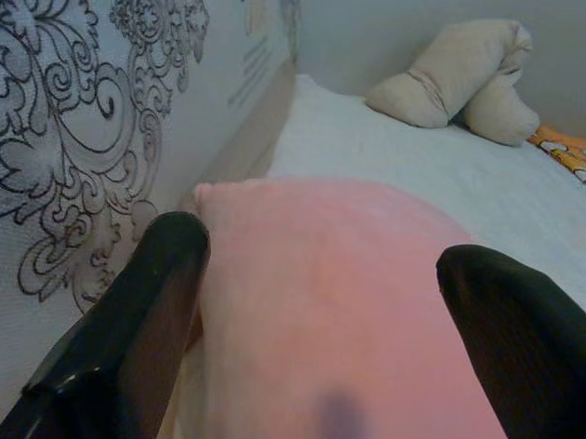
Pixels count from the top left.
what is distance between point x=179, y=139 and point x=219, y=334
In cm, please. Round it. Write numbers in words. Nineteen centimetres
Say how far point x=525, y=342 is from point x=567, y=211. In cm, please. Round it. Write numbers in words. Ninety centimetres
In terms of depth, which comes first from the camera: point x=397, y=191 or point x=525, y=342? Point x=525, y=342
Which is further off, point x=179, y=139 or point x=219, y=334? Point x=179, y=139
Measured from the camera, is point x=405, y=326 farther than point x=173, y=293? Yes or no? Yes
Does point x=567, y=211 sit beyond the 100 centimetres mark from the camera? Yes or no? No
